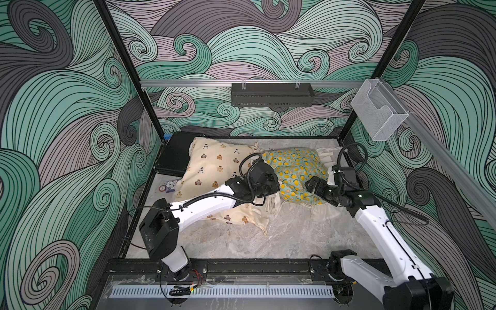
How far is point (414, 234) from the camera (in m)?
0.752
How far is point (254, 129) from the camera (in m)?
1.228
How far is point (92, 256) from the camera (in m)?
0.696
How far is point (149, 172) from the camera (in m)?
1.116
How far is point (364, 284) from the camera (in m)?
0.536
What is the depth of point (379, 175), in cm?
94.3
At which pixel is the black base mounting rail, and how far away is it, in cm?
(221, 270), 76.2 cm
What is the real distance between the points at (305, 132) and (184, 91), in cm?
80.2
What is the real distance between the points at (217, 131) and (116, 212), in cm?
69.5
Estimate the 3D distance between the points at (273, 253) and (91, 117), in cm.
89.1
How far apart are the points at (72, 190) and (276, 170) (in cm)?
80.3
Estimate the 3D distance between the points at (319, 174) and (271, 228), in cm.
35.5
